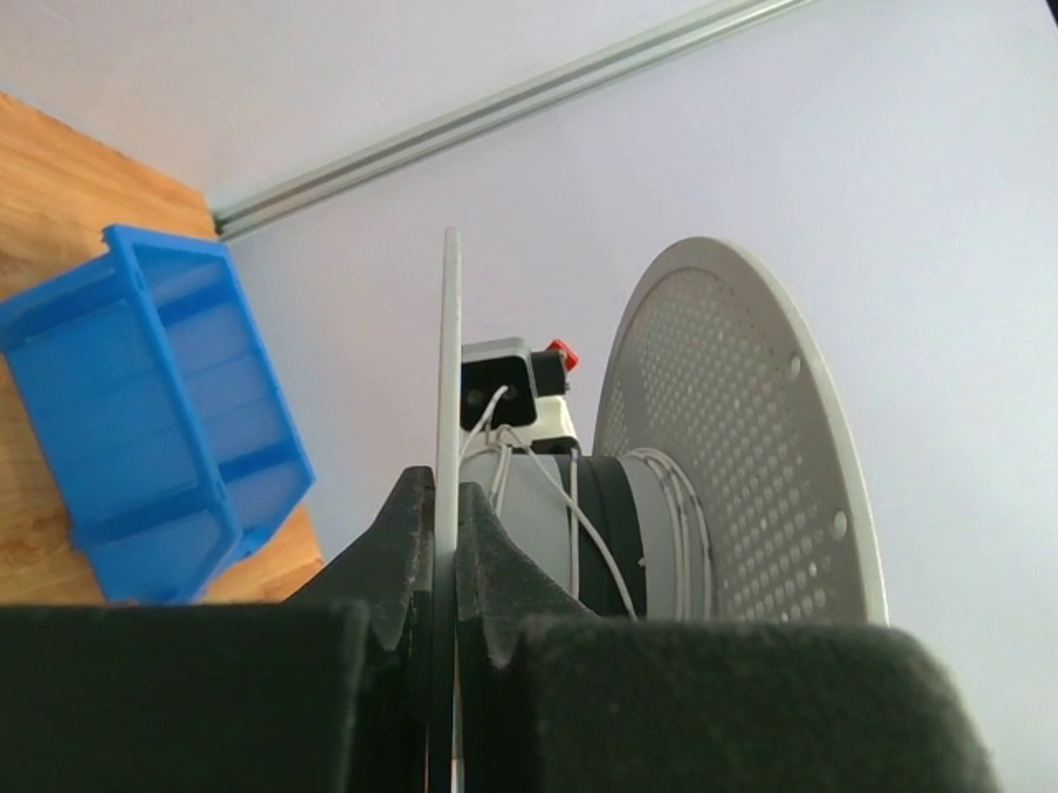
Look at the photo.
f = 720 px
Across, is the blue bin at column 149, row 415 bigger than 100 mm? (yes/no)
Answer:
yes
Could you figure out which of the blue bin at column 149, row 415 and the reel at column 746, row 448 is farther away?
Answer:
blue bin
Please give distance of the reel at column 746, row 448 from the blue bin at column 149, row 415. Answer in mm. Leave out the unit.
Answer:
383
